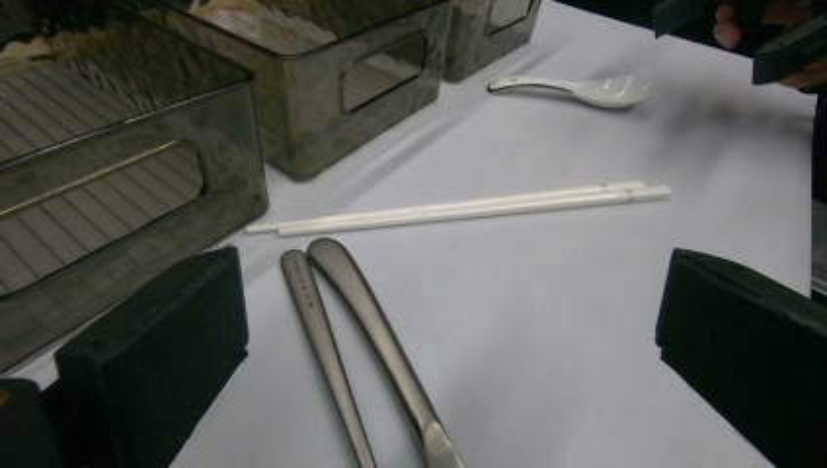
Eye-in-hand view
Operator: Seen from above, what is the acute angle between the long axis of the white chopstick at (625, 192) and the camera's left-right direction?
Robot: 13 degrees
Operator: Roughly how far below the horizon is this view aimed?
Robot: 47 degrees
